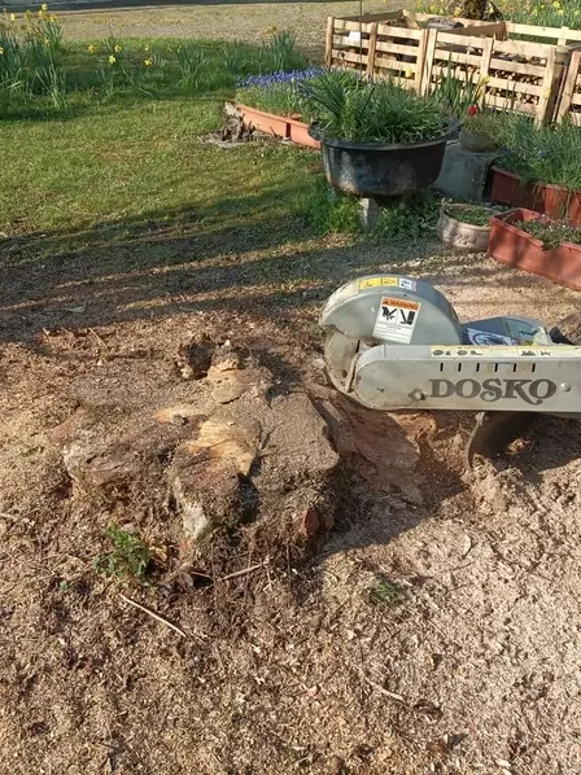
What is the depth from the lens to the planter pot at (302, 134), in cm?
754.7
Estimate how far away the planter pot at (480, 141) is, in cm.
609.0
